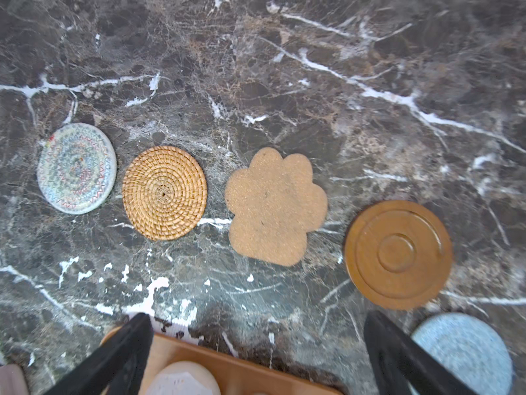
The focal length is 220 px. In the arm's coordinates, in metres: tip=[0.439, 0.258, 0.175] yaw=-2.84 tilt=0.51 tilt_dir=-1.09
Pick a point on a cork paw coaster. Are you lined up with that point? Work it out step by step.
Cork paw coaster: at (276, 206)
Spot straight below the gripper: (268, 250)
Error right in the picture ≈ 0.009 m
Error up in the picture ≈ 0.046 m
Picture right, in the arm's axes = (cos(yaw), sin(yaw)) = (cos(-2.84), sin(-2.84)) = (-0.955, -0.297)
Picture up, in the arm's axes = (-sin(yaw), cos(yaw)) = (0.297, -0.955)
Move = error right × picture right + error up × picture up = 0.009 × (-0.955, -0.297) + 0.046 × (0.297, -0.955) = (0.005, -0.047) m
New position = tip + move = (0.439, 0.258) + (0.005, -0.047) = (0.444, 0.211) m
Length of the move = √(0.005² + (-0.047)²) = 0.047 m
Lined up (within 0.02 m)? 0.047 ≥ 0.02, so no
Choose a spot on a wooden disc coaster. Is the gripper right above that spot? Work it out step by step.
Wooden disc coaster: at (397, 254)
Spot straight below the gripper: (268, 250)
Error right in the picture ≈ 0.139 m
Error up in the picture ≈ -0.001 m
Picture right, in the arm's axes = (cos(yaw), sin(yaw)) = (cos(-2.84), sin(-2.84)) = (-0.955, -0.297)
Picture up, in the arm's axes = (-sin(yaw), cos(yaw)) = (0.297, -0.955)
Move = error right × picture right + error up × picture up = 0.139 × (-0.955, -0.297) + (-0.001) × (0.297, -0.955) = (-0.133, -0.040) m
New position = tip + move = (0.439, 0.258) + (-0.133, -0.040) = (0.306, 0.218) m
Length of the move = √((-0.133)² + (-0.040)²) = 0.139 m
Lined up (within 0.02 m)? 0.139 ≥ 0.02, so no
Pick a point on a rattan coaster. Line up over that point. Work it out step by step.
Rattan coaster: at (164, 193)
Spot straight below the gripper: (268, 250)
Error right in the picture ≈ -0.126 m
Error up in the picture ≈ 0.062 m
Picture right, in the arm's axes = (cos(yaw), sin(yaw)) = (cos(-2.84), sin(-2.84)) = (-0.955, -0.297)
Picture up, in the arm's axes = (-sin(yaw), cos(yaw)) = (0.297, -0.955)
Move = error right × picture right + error up × picture up = -0.126 × (-0.955, -0.297) + 0.062 × (0.297, -0.955) = (0.139, -0.022) m
New position = tip + move = (0.439, 0.258) + (0.139, -0.022) = (0.578, 0.236) m
Length of the move = √(0.139² + (-0.022)²) = 0.141 m
Already lined up (within 0.02 m)? 0.141 ≥ 0.02, so no
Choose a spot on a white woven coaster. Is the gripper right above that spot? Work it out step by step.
White woven coaster: at (77, 167)
Spot straight below the gripper: (268, 250)
Error right in the picture ≈ -0.239 m
Error up in the picture ≈ 0.093 m
Picture right, in the arm's axes = (cos(yaw), sin(yaw)) = (cos(-2.84), sin(-2.84)) = (-0.955, -0.297)
Picture up, in the arm's axes = (-sin(yaw), cos(yaw)) = (0.297, -0.955)
Move = error right × picture right + error up × picture up = -0.239 × (-0.955, -0.297) + 0.093 × (0.297, -0.955) = (0.256, -0.018) m
New position = tip + move = (0.439, 0.258) + (0.256, -0.018) = (0.695, 0.240) m
Length of the move = √(0.256² + (-0.018)²) = 0.257 m
Lined up (within 0.02 m)? 0.257 ≥ 0.02, so no
